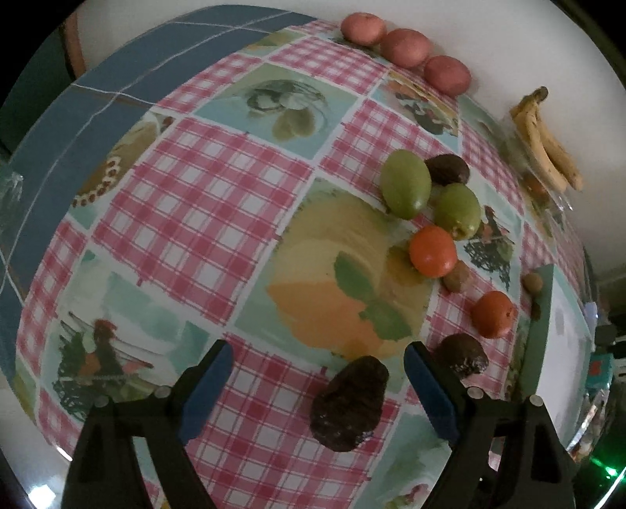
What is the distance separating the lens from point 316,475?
114 mm

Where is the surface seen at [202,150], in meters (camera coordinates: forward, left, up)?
(0.147, 0.085, 0.093)

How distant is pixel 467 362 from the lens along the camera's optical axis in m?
0.128

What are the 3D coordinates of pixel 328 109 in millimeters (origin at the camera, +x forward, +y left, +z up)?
(184, -11, 154)

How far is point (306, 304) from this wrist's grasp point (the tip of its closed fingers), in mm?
21

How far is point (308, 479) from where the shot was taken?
11.2 centimetres

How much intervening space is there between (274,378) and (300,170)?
13.9cm

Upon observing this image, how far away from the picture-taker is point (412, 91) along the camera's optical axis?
22.8 cm

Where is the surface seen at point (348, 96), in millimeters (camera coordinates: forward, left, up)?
(195, -32, 183)

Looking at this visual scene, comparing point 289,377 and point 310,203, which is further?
point 310,203

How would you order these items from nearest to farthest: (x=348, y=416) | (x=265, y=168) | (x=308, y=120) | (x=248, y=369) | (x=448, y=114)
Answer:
(x=348, y=416)
(x=248, y=369)
(x=265, y=168)
(x=308, y=120)
(x=448, y=114)

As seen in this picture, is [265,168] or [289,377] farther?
[265,168]

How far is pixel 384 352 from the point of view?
0.146 m

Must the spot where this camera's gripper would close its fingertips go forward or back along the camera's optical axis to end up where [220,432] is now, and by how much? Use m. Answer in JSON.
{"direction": "back", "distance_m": 0.021}

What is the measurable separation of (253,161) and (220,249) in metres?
0.070

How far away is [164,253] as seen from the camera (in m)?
0.126

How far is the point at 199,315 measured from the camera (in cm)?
12.4

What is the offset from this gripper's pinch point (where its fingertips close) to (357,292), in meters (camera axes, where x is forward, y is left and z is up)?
(0.020, -0.026, 0.024)

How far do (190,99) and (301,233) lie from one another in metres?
0.173

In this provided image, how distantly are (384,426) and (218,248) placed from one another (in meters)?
0.157

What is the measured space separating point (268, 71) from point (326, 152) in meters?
0.134

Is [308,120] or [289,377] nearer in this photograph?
[289,377]

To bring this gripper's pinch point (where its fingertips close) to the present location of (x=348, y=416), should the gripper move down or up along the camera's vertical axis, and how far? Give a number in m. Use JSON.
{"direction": "down", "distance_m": 0.035}

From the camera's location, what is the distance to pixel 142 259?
0.121m

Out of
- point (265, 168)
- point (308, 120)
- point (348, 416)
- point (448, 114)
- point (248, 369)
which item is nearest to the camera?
point (348, 416)

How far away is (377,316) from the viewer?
0.151 m
